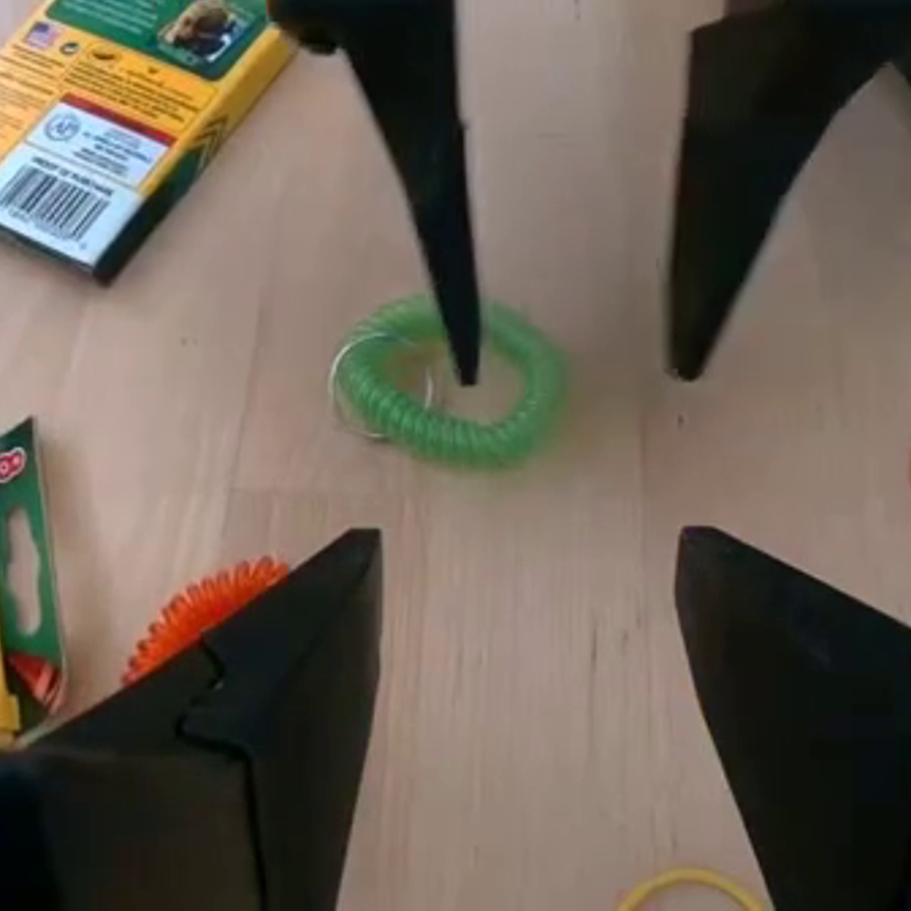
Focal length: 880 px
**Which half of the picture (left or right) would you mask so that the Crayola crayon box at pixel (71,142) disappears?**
left

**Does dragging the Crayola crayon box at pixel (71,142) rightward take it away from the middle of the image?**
no

